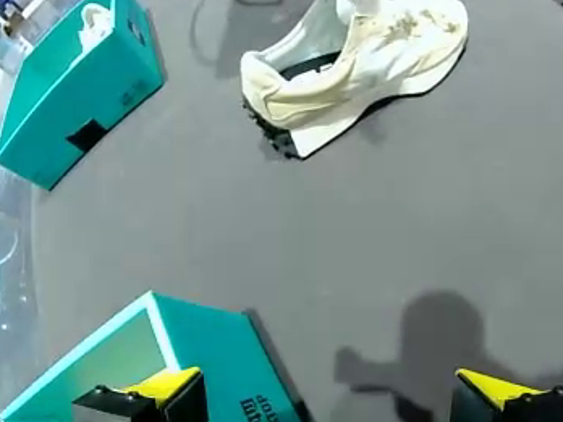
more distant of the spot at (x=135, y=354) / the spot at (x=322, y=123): the spot at (x=322, y=123)
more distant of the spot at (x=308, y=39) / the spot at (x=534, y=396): the spot at (x=308, y=39)
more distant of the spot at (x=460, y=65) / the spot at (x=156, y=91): the spot at (x=156, y=91)
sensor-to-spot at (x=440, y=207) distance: 29.6 centimetres
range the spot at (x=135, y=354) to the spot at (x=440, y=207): 30.2 centimetres
